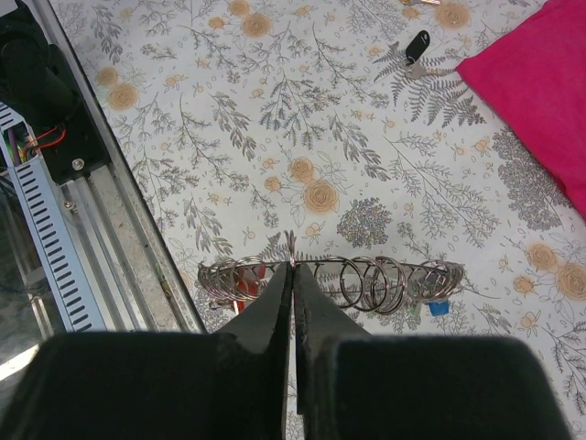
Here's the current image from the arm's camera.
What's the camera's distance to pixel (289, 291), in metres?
0.112 metres
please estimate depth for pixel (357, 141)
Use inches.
17.0 inches
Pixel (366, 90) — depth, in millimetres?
451 millimetres
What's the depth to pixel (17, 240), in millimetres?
709 millimetres
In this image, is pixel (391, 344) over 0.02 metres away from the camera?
Yes
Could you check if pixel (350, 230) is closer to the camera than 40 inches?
Yes
